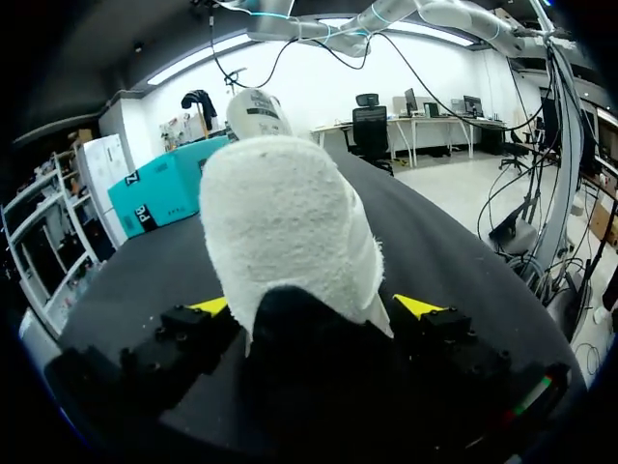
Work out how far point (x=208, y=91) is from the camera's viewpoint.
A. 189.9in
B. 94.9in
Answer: B. 94.9in
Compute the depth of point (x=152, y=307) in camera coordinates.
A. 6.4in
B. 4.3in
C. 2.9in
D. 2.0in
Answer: A. 6.4in
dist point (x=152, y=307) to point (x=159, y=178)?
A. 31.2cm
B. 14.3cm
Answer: A. 31.2cm
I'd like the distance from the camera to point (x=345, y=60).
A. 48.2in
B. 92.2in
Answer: B. 92.2in
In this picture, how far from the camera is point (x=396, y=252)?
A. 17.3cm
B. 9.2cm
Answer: A. 17.3cm
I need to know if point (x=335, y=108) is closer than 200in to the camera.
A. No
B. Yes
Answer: B. Yes
